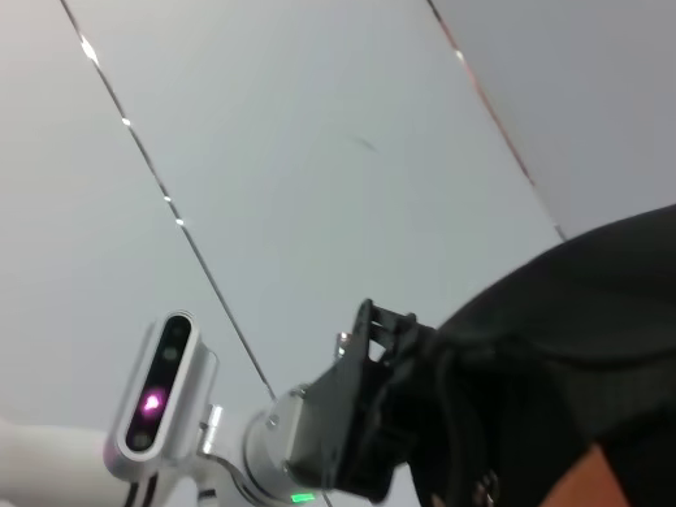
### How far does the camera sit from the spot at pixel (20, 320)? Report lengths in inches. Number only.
32.3

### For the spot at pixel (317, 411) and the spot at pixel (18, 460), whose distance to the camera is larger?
spot at pixel (18, 460)

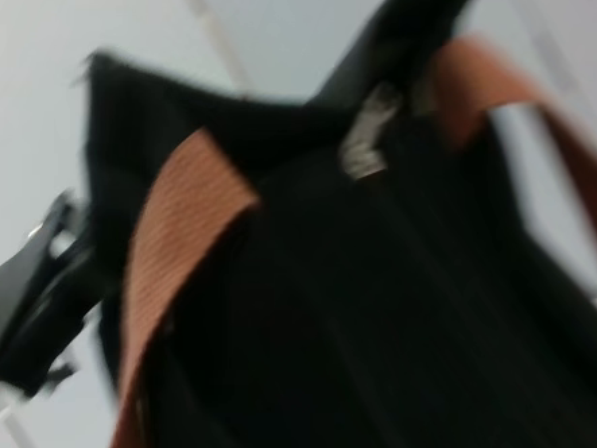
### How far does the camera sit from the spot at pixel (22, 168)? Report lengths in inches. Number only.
32.8

